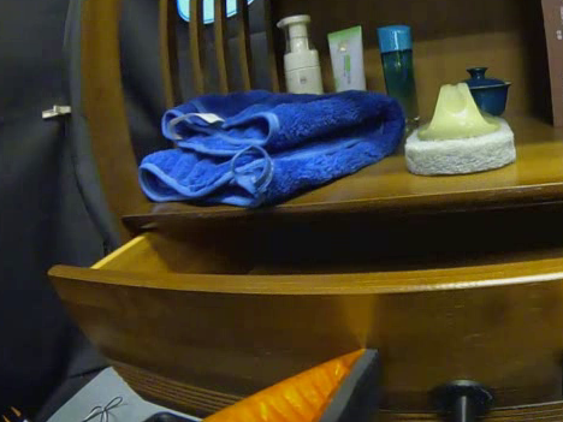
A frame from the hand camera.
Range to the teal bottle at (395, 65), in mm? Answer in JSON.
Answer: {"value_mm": 410}
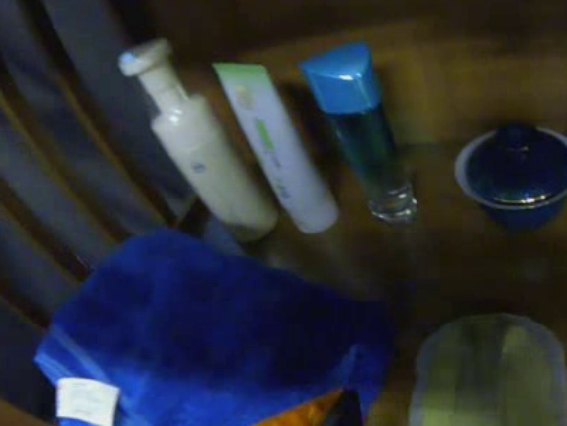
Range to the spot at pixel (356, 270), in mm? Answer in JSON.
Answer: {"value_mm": 291}
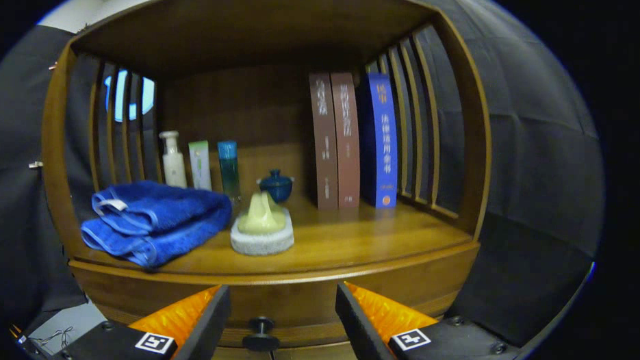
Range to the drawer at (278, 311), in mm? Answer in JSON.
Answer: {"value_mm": 171}
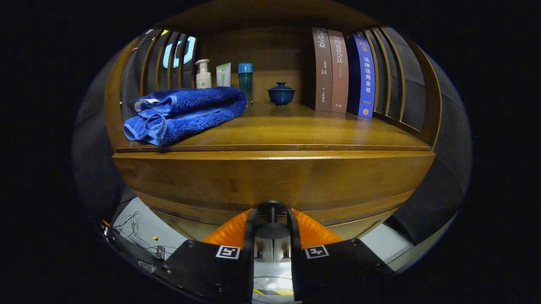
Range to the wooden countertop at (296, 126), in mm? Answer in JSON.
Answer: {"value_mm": 155}
